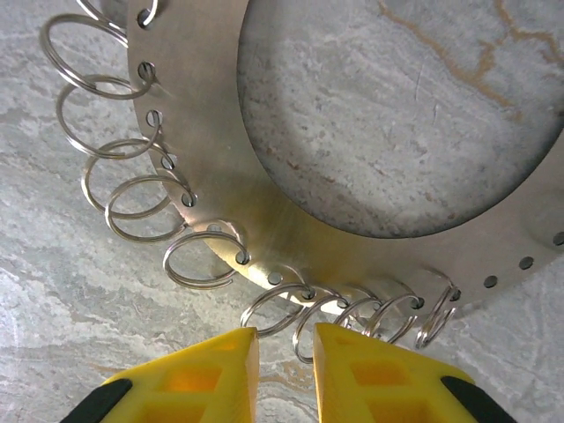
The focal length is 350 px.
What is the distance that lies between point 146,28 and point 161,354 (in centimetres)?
9.9

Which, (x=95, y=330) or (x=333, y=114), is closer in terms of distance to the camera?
(x=333, y=114)

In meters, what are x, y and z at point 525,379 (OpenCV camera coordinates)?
(0.084, 0.058, 0.119)

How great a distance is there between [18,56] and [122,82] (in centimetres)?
2.6

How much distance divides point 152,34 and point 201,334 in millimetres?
89

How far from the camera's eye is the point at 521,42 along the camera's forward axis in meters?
0.085

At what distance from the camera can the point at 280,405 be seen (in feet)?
0.403

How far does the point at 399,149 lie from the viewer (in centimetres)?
9.3

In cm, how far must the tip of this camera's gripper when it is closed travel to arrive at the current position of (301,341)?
2.2

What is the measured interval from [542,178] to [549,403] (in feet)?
0.279

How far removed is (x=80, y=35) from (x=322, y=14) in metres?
0.060

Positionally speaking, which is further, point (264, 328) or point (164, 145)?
point (264, 328)

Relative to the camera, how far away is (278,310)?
0.110 metres

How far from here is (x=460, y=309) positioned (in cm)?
11.0

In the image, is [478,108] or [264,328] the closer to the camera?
[478,108]

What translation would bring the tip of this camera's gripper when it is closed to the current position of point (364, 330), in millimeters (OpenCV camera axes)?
(25, 3, 18)

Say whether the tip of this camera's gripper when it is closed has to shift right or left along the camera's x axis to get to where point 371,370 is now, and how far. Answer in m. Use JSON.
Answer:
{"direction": "right", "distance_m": 0.018}

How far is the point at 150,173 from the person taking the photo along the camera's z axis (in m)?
0.096

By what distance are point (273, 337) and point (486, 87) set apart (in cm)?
9.6

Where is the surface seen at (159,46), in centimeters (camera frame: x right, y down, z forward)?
(-3.1, -4.1, 8.5)

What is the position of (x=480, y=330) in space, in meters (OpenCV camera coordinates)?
(0.065, 0.039, 0.112)

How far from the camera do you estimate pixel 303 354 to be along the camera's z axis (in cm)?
11.6

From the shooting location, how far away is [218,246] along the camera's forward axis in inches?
3.99

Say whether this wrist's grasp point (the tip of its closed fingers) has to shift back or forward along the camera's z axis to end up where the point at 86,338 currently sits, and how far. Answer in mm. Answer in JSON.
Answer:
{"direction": "forward", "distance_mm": 21}

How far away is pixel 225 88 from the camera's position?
0.088 meters
